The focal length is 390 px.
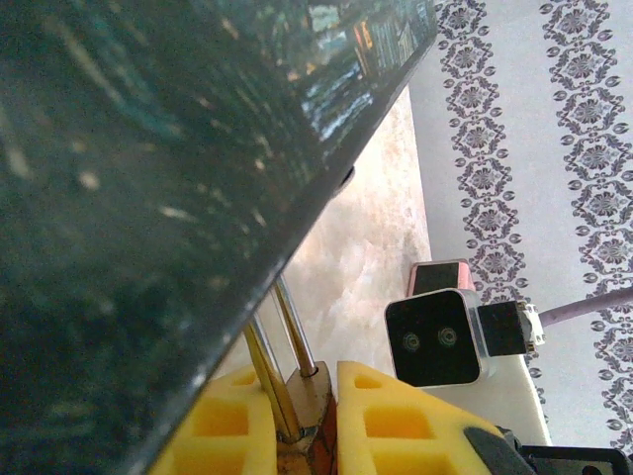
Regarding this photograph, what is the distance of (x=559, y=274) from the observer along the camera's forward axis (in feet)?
1.638

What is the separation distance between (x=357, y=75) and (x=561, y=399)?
579 millimetres

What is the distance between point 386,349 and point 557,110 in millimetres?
417

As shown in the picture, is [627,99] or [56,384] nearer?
[56,384]

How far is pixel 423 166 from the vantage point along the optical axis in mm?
586

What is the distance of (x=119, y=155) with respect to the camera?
3.9 cm

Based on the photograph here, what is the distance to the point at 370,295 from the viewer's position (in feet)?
0.975

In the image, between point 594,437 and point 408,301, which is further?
point 594,437

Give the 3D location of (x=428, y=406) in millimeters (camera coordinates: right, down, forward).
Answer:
(22, 30, 70)

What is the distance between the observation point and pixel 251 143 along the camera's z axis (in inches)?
1.95

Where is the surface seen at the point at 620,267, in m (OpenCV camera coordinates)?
(0.379, 0.033, 0.470)

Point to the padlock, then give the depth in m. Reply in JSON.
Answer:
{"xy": [315, 389], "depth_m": 0.086}

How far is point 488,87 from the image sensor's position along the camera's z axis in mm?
546

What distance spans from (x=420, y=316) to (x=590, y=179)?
0.442 m

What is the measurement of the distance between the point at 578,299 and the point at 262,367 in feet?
1.791

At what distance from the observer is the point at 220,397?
72 mm

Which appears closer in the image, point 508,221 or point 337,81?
point 337,81

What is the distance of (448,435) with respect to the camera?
0.200 ft
